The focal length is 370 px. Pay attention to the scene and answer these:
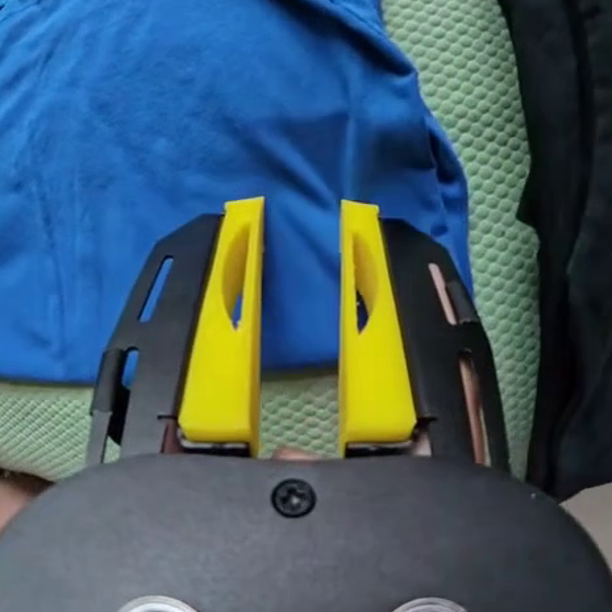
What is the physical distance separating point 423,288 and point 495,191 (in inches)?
3.69

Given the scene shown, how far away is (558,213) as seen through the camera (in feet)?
0.324

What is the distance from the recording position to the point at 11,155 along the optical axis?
0.173 m

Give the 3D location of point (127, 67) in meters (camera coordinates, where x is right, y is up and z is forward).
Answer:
(-0.100, 0.124, 0.156)

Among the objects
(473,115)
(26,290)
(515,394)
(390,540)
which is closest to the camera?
(390,540)

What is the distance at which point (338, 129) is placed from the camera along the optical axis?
14.2 centimetres

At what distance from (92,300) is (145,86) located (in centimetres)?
12.1

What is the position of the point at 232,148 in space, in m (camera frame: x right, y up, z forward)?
(-0.035, 0.072, 0.156)

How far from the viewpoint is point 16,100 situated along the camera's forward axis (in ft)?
0.558

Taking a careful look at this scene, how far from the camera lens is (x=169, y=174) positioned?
0.166 meters

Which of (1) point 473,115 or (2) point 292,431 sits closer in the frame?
(1) point 473,115

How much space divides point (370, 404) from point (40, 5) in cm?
30.0

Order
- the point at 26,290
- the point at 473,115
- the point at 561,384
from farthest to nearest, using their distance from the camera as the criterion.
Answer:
1. the point at 26,290
2. the point at 473,115
3. the point at 561,384

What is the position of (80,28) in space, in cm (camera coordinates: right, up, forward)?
(-14.1, 15.9, 15.4)

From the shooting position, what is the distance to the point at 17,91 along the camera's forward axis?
16.9 cm

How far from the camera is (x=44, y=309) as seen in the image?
0.196 meters

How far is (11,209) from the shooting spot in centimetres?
18.1

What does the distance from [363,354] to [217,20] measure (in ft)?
0.562

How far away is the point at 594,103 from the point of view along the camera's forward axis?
8.1 cm

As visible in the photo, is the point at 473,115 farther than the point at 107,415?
Yes

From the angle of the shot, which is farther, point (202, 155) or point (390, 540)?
point (202, 155)

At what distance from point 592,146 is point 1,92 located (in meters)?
0.327

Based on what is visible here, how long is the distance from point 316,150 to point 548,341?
11.9 cm
